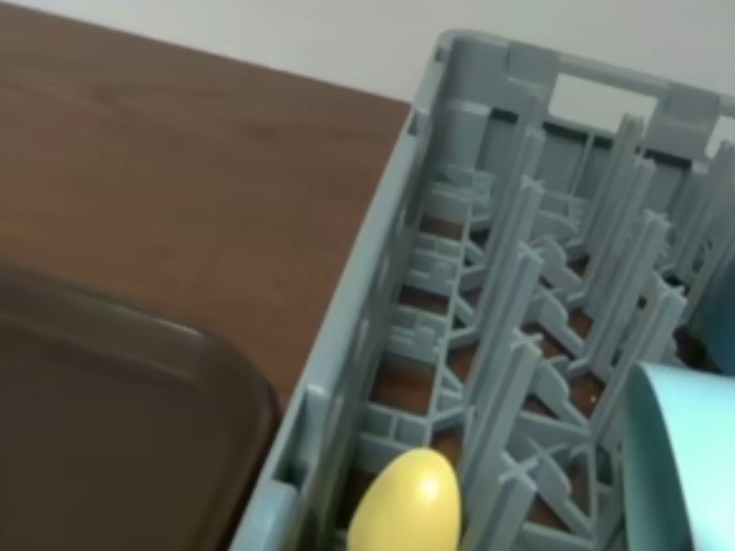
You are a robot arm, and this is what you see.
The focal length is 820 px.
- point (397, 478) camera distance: 261 mm.
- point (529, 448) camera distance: 313 mm.
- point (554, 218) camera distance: 457 mm.
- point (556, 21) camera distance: 553 mm.
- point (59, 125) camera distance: 481 mm.
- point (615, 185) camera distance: 440 mm.
